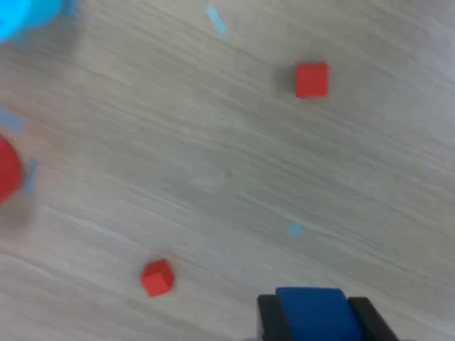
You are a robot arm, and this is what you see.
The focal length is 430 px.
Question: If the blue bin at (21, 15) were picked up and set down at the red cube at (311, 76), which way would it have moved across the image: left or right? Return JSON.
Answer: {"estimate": "right"}

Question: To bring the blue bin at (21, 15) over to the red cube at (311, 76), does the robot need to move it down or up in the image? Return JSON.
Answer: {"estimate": "down"}

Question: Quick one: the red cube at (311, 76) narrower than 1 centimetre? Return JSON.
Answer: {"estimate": false}

